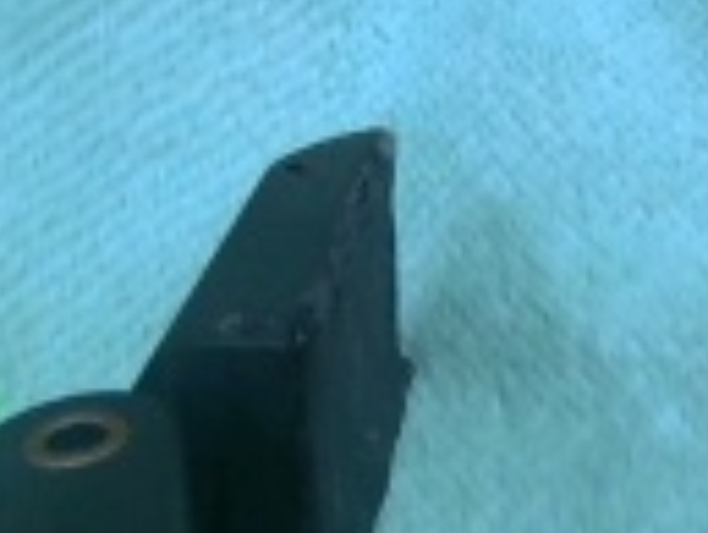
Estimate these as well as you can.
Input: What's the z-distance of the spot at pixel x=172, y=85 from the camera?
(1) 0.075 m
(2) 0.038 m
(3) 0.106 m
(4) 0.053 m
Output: 3
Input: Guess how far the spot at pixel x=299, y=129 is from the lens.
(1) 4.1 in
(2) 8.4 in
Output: 1
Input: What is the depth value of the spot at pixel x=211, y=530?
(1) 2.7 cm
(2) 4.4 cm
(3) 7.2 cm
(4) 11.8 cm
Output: 3
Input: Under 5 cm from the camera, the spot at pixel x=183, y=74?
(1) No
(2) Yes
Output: 1
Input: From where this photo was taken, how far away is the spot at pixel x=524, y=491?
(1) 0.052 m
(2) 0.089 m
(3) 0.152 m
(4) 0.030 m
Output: 2
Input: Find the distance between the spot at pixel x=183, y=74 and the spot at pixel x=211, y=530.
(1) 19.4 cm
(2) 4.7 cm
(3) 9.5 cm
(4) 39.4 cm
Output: 2
